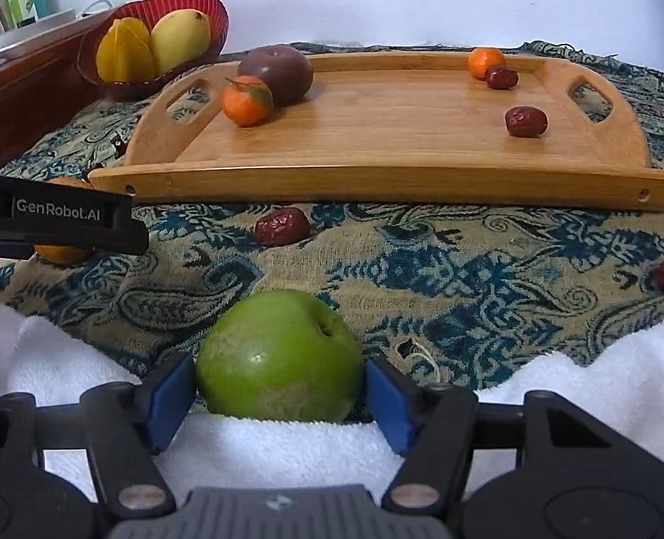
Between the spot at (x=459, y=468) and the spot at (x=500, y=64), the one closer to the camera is the spot at (x=459, y=468).
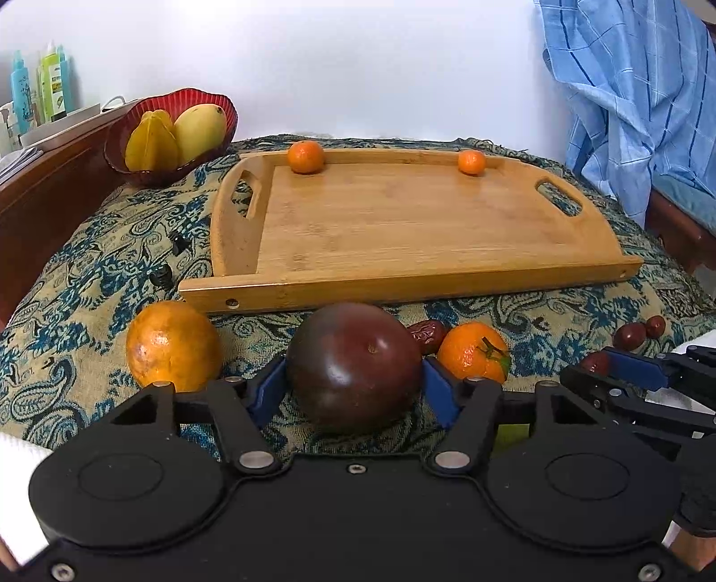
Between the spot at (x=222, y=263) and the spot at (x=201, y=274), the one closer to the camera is the spot at (x=222, y=263).
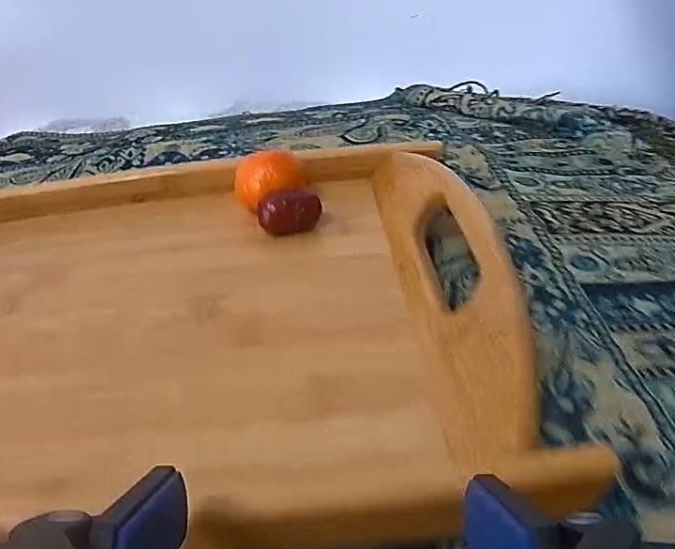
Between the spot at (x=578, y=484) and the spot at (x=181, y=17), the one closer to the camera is the spot at (x=578, y=484).
